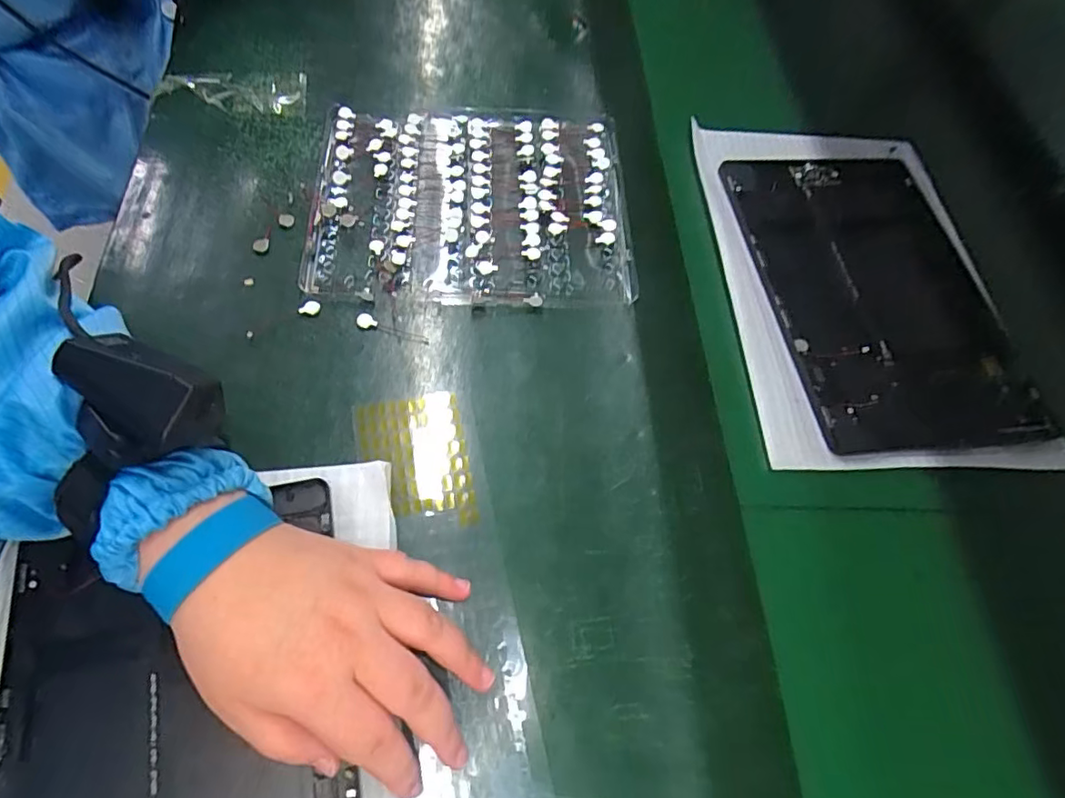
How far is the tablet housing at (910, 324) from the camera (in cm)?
39.1
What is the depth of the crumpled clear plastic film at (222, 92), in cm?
45.2
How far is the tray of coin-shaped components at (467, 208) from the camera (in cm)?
40.4
